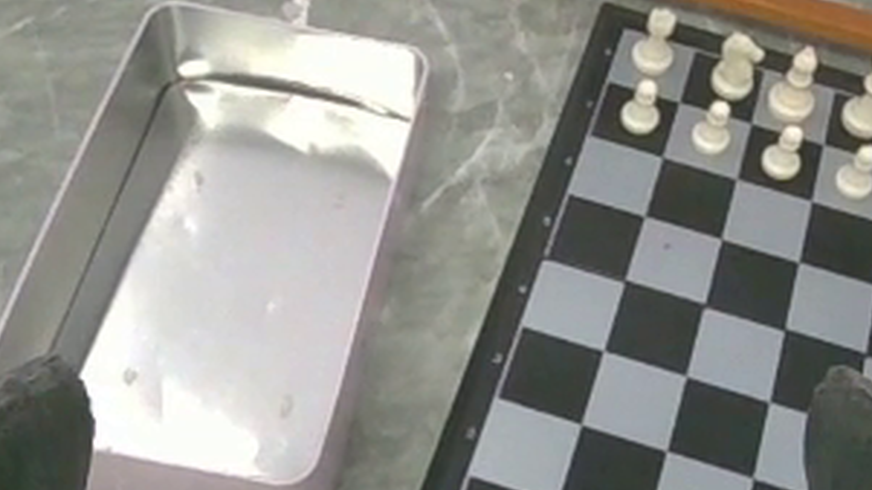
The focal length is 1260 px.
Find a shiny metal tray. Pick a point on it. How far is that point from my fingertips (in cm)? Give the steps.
Where the fingertips would meet: pixel (443, 384), depth ≈ 14.9 cm
Shiny metal tray: pixel (195, 288), depth ≈ 48.6 cm
Ahead = object depth - fingertip depth = 48.6 - 14.9 = 33.7 cm
Right of the fingertips ≈ -11.0 cm
Down from the fingertips ≈ 0.3 cm
Straight-line distance = √(ahead² + right² + down²) = √(33.7² + (-11.0)² + 0.3²) = 35.5 cm
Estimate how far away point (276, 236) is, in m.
0.50
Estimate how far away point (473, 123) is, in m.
0.54
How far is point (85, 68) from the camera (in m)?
0.54
